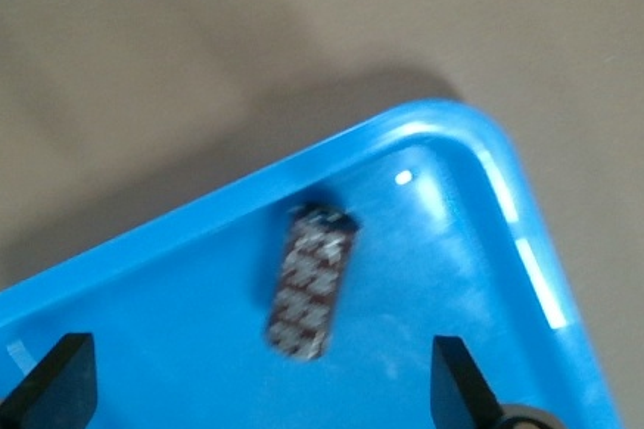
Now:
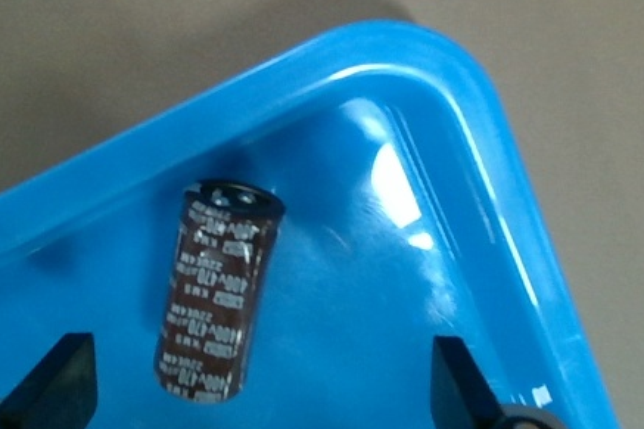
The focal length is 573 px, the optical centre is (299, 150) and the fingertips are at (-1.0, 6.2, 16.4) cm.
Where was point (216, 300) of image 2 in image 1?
[309, 289]
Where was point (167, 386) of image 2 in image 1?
[272, 349]
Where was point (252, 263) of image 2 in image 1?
[337, 263]
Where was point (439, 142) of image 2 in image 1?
[473, 181]
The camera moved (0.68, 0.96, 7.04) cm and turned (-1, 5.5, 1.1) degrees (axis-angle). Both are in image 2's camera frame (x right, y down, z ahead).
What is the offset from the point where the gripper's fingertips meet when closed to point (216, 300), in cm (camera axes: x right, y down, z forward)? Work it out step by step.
Match in image 1: (309, 289)
Lens distortion: small
Without the rotation = (309, 289) rotated by (1, -5.5, -1.1) degrees = (257, 279)
Shift in x = 257 - 216 = 41 px
Pixels from centre = 257 - 299 = -42 px
Depth = (focal length * move right - pixels from centre * move ahead) / shift = (573 * 0.68 - (-42) * 7.04) / 41 = (389.64 - (-295.68)) / 41 = 685.32 / 41 = 16.7 cm
Right of the camera = (x - centre x) * depth / focal length = (216 - 299) * 16.7 / 573 = -2.4 cm
Down from the camera = (y - centre y) * depth / focal length = (300 - 150) * 16.7 / 573 = 4.4 cm
Offset = (right, down, depth) - fingertips = (-2.4, 4.4, 16.7) - (-1.0, 6.2, 16.4) = (-1.4, -1.8, 0.3) cm
Between the fingers? no
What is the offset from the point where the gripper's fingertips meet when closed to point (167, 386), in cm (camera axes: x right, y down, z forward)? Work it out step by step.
Match in image 1: (272, 349)
Lens distortion: small
Without the rotation = (272, 349) rotated by (1, -5.5, -1.1) degrees = (221, 341)
Shift in x = 221 - 167 = 54 px
Pixels from centre = 221 - 299 = -78 px
Depth = (focal length * move right - pixels from centre * move ahead) / shift = (573 * 0.68 - (-78) * 7.04) / 54 = (389.64 - (-549.12)) / 54 = 938.76 / 54 = 17.4 cm
Right of the camera = (x - centre x) * depth / focal length = (167 - 299) * 17.4 / 573 = -4.0 cm
Down from the camera = (y - centre y) * depth / focal length = (386 - 150) * 17.4 / 573 = 7.2 cm
Offset = (right, down, depth) - fingertips = (-4.0, 7.2, 17.4) - (-1.0, 6.2, 16.4) = (-3.0, 1.0, 1.0) cm
Between the fingers? maybe
